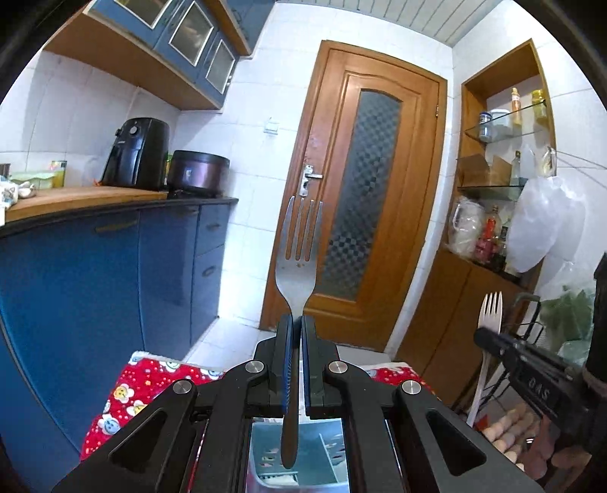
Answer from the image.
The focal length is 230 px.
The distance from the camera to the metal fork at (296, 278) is 14.4 cm.
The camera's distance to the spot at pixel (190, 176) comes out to 94.9 cm.
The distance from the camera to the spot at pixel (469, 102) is 88.7 cm.
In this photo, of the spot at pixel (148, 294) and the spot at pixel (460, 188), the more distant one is the spot at pixel (460, 188).
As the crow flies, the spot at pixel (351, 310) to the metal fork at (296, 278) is 133.8 cm.
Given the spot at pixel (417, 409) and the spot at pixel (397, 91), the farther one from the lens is the spot at pixel (397, 91).
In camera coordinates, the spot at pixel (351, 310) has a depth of 140.8 cm.
